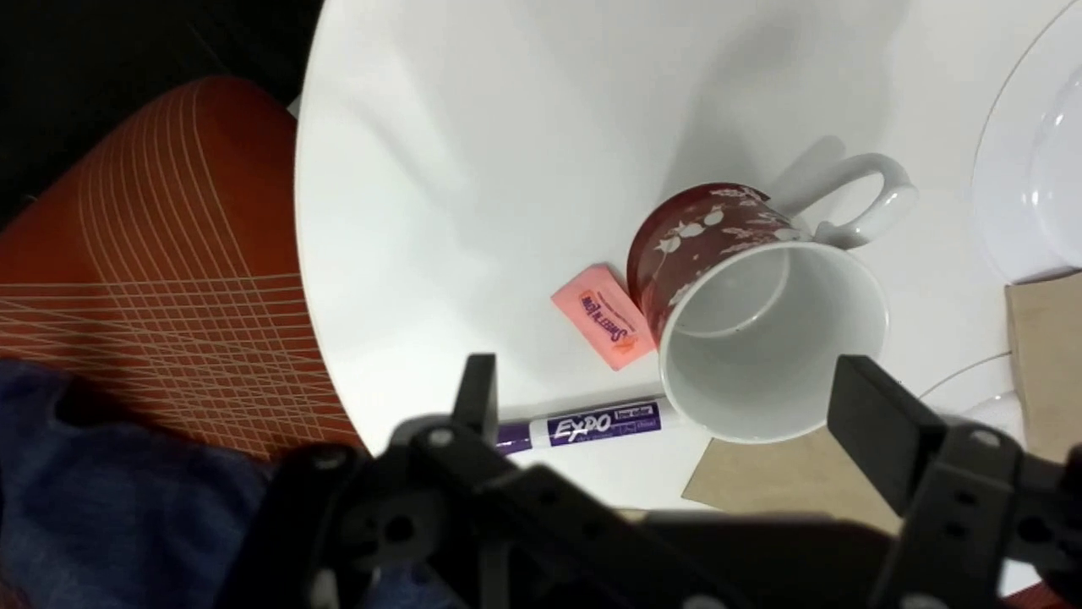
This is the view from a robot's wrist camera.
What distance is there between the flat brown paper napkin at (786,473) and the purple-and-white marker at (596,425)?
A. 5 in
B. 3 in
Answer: A
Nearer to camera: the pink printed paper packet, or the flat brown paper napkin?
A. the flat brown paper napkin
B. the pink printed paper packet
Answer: B
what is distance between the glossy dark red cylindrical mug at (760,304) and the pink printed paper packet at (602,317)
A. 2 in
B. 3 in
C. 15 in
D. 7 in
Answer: B
